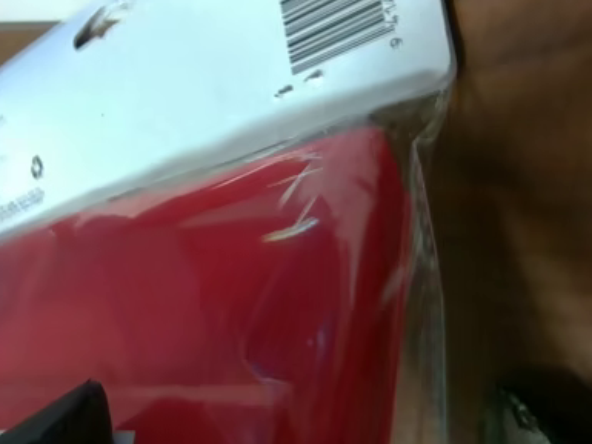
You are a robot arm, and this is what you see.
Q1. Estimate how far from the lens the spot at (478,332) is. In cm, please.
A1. 9.4

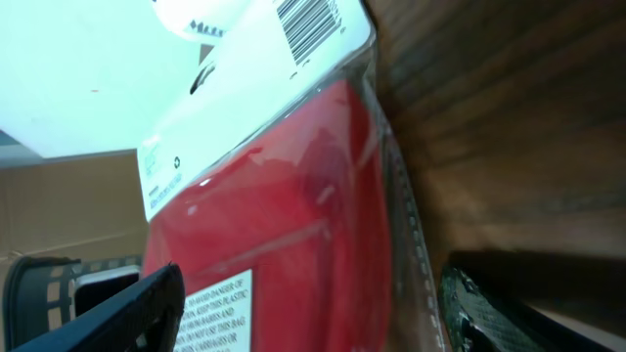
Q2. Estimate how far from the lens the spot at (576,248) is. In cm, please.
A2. 6.3

